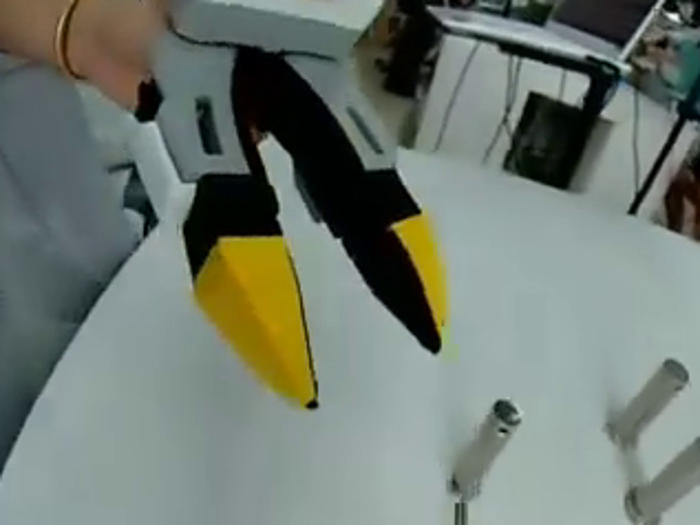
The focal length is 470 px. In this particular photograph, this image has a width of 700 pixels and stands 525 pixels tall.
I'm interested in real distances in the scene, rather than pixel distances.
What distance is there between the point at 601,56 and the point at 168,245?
559mm

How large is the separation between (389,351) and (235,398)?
0.097 metres

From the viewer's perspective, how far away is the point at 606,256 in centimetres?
43.0

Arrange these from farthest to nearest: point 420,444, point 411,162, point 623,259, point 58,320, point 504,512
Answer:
1. point 411,162
2. point 623,259
3. point 58,320
4. point 420,444
5. point 504,512

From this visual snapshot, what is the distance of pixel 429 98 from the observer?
2006 millimetres

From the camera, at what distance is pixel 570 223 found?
0.471m

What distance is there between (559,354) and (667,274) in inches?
9.93

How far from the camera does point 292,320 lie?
0.123 metres

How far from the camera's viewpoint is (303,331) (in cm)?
12.4

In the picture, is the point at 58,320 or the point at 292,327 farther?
the point at 58,320

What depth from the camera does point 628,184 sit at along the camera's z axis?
185.9 cm

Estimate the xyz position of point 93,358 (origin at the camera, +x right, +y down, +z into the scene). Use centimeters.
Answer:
(-15.5, 4.7, 24.6)

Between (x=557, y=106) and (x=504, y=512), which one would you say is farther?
(x=557, y=106)

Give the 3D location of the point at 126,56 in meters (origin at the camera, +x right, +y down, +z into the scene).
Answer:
(-0.098, -0.093, 0.172)

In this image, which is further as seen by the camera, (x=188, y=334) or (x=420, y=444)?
(x=188, y=334)

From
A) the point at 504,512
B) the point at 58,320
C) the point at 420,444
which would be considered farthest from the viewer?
the point at 58,320

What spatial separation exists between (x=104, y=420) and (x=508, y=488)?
0.713 feet

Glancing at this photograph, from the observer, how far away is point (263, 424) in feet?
0.741

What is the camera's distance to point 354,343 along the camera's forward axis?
0.922ft

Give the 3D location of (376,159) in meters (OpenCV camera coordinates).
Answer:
(0.009, -0.039, 0.174)

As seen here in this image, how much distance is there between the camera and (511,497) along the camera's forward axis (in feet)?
0.671

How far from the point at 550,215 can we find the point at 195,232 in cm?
44.0

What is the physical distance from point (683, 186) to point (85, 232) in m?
2.293
